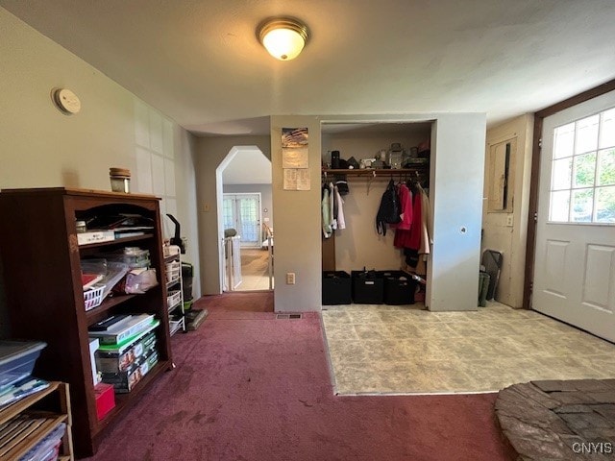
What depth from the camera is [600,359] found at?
1.88m

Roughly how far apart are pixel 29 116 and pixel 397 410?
261 cm

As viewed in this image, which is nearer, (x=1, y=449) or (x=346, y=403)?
(x=1, y=449)

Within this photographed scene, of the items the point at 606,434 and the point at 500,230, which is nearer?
the point at 606,434

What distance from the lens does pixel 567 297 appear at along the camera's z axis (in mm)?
2451

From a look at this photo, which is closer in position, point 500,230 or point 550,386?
point 550,386

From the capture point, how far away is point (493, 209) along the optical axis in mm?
3207

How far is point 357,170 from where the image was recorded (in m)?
3.13

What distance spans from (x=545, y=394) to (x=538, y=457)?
0.57 m

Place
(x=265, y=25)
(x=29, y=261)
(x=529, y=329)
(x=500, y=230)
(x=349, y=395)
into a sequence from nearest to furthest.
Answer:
(x=29, y=261) → (x=265, y=25) → (x=349, y=395) → (x=529, y=329) → (x=500, y=230)

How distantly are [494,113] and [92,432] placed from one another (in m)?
4.09

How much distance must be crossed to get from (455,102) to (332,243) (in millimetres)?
2112

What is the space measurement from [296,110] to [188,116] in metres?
1.16

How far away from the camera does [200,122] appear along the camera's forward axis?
9.30 feet

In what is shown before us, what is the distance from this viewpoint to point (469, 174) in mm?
2736

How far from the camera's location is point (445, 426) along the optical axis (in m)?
1.33

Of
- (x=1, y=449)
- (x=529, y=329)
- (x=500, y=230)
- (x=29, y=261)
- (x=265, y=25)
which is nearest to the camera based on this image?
(x=1, y=449)

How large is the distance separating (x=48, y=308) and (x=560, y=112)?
423 centimetres

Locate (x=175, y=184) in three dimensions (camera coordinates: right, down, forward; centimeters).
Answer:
(-154, -53, 287)

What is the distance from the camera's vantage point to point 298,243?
2797 millimetres

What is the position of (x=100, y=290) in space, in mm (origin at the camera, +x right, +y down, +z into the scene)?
(-1091, 316, 1299)

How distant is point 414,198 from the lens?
3090mm

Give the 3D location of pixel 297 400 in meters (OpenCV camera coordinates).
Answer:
(-0.06, 1.05, 1.51)
